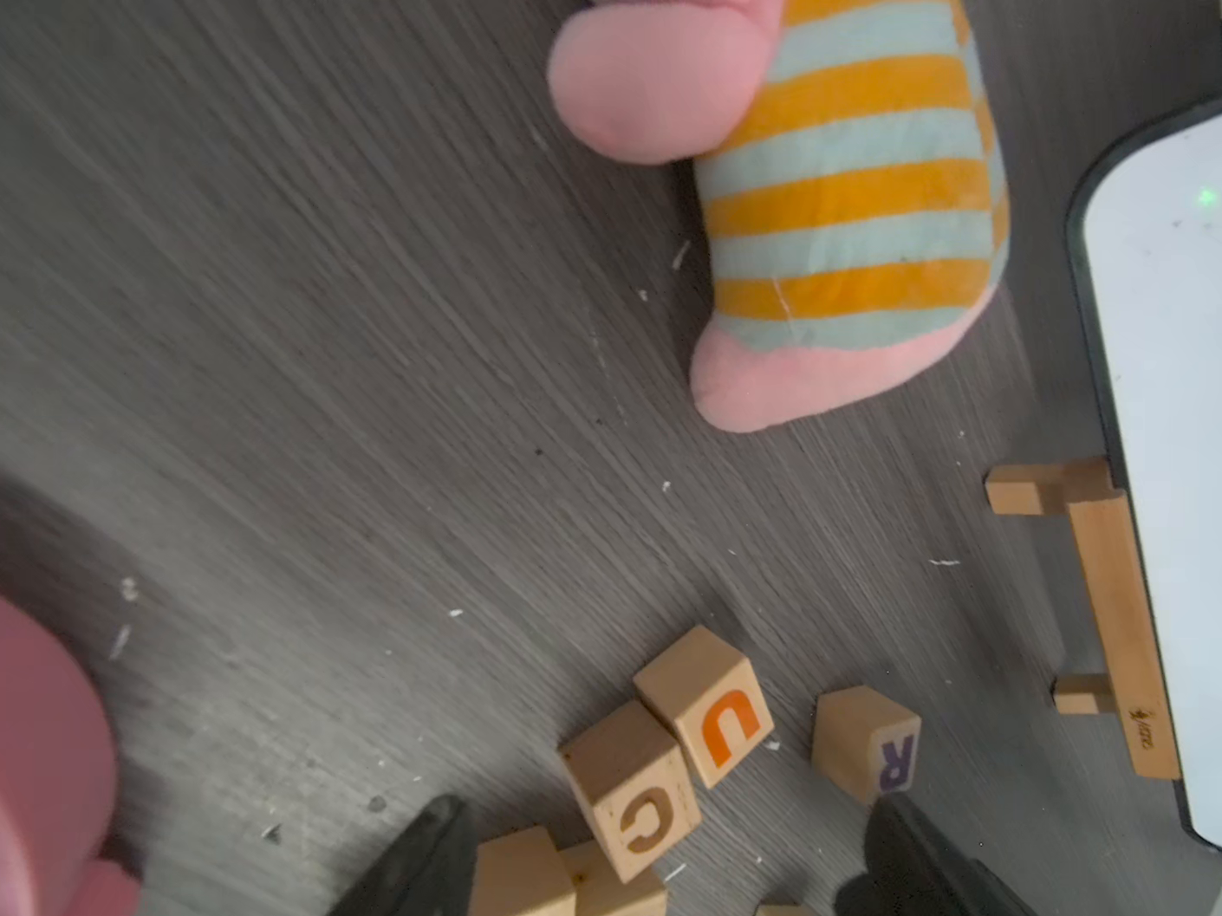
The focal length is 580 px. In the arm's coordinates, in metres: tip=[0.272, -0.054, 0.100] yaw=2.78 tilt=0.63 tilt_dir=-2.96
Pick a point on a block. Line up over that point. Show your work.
Block: at (698, 684)
Spot straight below the gripper: (498, 645)
Gap right in the image ≈ 0.054 m
Gap up in the image ≈ -0.015 m
Image right, in the arm's axes = (cos(yaw), sin(yaw)) = (cos(2.78), sin(2.78)) = (-0.935, 0.354)
Image up, in the arm's axes = (-sin(yaw), cos(yaw)) = (-0.354, -0.935)
Move = gap right * image right + gap up * image up = 0.054 * (-0.935, 0.354) + (-0.015) * (-0.354, -0.935) = (-0.045, 0.033) m
Goal = tip + move = (0.272, -0.054) + (-0.045, 0.033) = (0.227, -0.021) m
Length of the move = sqrt((-0.045)^2 + 0.033^2) = 0.056 m
Lined up before moving (within 0.02 m)? 0.056 >= 0.02, so no
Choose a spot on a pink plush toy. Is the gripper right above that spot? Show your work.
Pink plush toy: at (826, 110)
Spot straight below the gripper: (498, 645)
Gap right in the image ≈ 0.052 m
Gap up in the image ≈ 0.119 m
Image right, in the arm's axes = (cos(yaw), sin(yaw)) = (cos(2.78), sin(2.78)) = (-0.935, 0.354)
Image up, in the arm's axes = (-sin(yaw), cos(yaw)) = (-0.354, -0.935)
Move = gap right * image right + gap up * image up = 0.052 * (-0.935, 0.354) + 0.119 * (-0.354, -0.935) = (-0.091, -0.093) m
Goal = tip + move = (0.272, -0.054) + (-0.091, -0.093) = (0.181, -0.147) m
Length of the move = sqrt((-0.091)^2 + (-0.093)^2) = 0.130 m
Lined up (within 0.02 m)? 0.130 >= 0.02, so no
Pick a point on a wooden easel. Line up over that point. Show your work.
Wooden easel: at (1069, 489)
Spot straight below the gripper: (498, 645)
Gap right in the image ≈ 0.225 m
Gap up in the image ≈ 0.030 m
Image right, in the arm's axes = (cos(yaw), sin(yaw)) = (cos(2.78), sin(2.78)) = (-0.935, 0.354)
Image up, in the arm's axes = (-sin(yaw), cos(yaw)) = (-0.354, -0.935)
Move = gap right * image right + gap up * image up = 0.225 * (-0.935, 0.354) + 0.030 * (-0.354, -0.935) = (-0.221, 0.052) m
Goal = tip + move = (0.272, -0.054) + (-0.221, 0.052) = (0.051, -0.002) m
Length of the move = sqrt((-0.221)^2 + 0.052^2) = 0.227 m
Lined up before moving (within 0.02 m)? 0.227 >= 0.02, so no
